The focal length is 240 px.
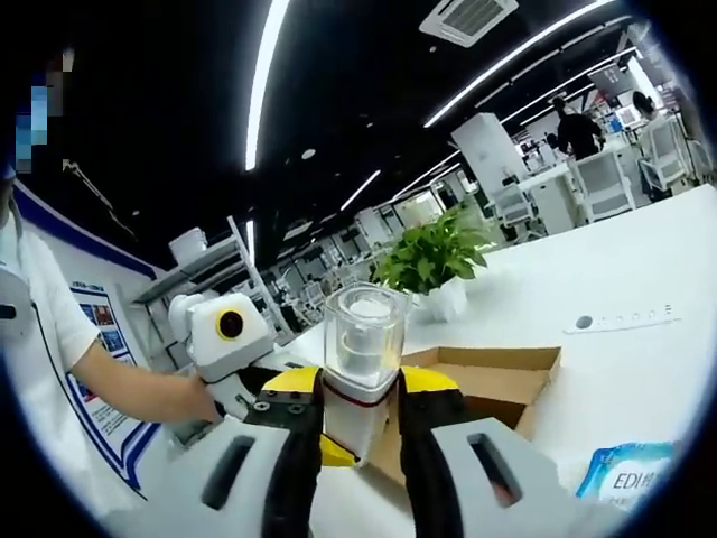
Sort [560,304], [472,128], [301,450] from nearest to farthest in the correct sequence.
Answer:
[301,450], [560,304], [472,128]

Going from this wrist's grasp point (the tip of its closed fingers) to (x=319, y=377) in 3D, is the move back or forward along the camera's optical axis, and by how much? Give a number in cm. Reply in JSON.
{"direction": "back", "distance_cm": 3.2}

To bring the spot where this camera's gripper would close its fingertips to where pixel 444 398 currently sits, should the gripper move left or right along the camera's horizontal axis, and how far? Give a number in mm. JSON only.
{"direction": "right", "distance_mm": 21}

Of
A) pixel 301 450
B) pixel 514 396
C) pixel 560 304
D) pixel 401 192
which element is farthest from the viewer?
pixel 401 192

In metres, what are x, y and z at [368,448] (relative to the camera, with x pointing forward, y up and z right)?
(0.097, -0.098, 0.004)

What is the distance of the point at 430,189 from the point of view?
17.591 ft

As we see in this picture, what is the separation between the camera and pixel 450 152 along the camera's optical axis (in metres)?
5.089

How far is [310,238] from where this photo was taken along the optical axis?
616.1cm

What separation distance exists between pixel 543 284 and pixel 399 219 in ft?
17.123

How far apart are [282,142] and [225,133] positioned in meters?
0.821

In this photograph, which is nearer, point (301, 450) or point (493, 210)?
point (301, 450)

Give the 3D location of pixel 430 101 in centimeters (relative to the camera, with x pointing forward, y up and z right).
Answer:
(300.9, 261.8, 113.7)

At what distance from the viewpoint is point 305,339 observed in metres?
1.497

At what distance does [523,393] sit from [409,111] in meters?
3.958

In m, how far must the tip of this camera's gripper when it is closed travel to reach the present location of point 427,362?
0.412

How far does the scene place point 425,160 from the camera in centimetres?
524.9

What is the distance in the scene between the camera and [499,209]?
111.67 inches

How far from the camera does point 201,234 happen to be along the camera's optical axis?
2106mm

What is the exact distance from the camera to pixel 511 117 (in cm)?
409.6

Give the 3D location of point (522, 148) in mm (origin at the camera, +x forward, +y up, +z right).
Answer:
(4305, 2880, 4039)

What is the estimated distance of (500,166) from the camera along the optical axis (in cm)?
422.7

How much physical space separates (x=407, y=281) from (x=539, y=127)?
604.6cm

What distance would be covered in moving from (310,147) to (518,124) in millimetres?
5148

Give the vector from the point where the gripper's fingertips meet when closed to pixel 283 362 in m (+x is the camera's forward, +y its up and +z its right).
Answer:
(0.057, -0.030, -0.077)

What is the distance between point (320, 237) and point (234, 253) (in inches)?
150.61

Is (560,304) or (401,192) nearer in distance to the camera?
(560,304)

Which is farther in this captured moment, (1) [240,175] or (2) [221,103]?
(1) [240,175]
